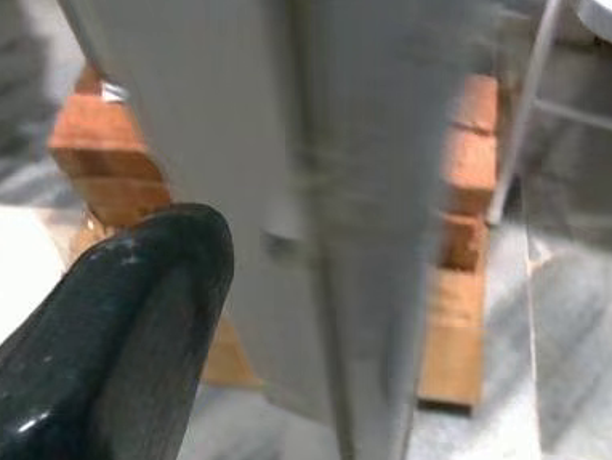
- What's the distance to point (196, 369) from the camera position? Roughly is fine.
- ~0.09 meters
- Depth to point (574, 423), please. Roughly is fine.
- ~0.78 meters
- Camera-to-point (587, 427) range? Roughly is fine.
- ~0.77 meters
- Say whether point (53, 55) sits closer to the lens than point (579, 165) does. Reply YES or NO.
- NO
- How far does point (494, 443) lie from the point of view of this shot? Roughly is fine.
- ~0.78 meters
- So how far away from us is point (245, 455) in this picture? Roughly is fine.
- ~0.81 meters
